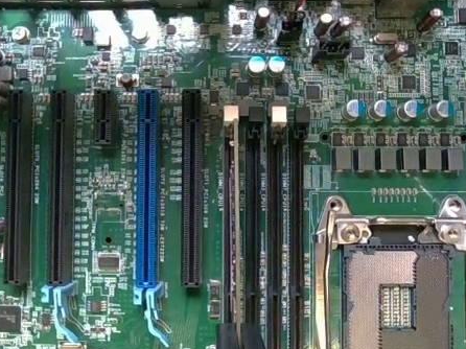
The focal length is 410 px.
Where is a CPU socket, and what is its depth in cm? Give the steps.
Pixel: (395, 303)
Opposite edges: (342, 307), (448, 309)
Size in pixels = √((448 − 342)² + (309 − 307)²) = 106 px
True size ≈ 5.0 cm
Distance from the camera = focal length × true size / size in pixels = 410 × 5.0 / 106 = 19.3 cm
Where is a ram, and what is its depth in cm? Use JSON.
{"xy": [233, 219], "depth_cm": 19.2}
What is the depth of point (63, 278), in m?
0.190
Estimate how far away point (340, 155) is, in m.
0.191
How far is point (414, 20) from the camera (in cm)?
19.8
